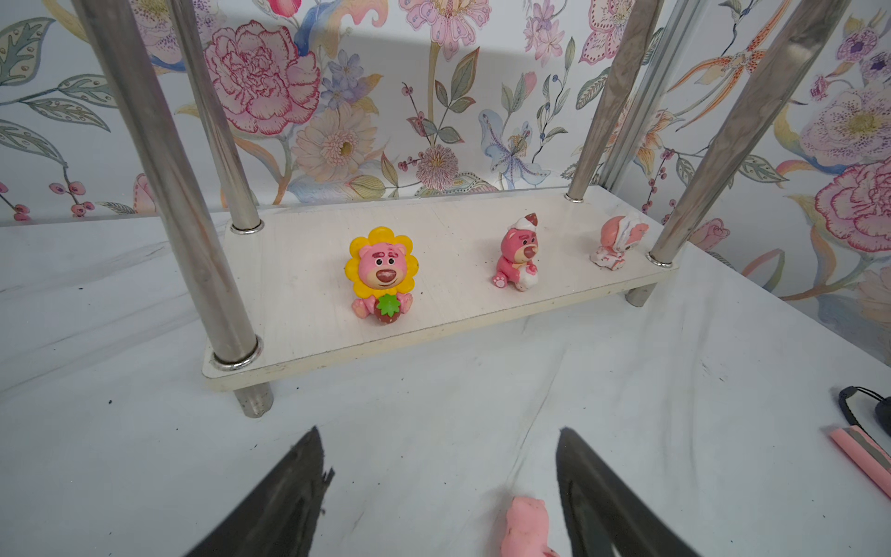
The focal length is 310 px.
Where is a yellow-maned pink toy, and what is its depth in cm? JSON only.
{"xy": [382, 268], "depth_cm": 23.6}
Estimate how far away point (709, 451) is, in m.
0.284
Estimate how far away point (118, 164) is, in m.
0.425
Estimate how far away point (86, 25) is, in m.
0.105
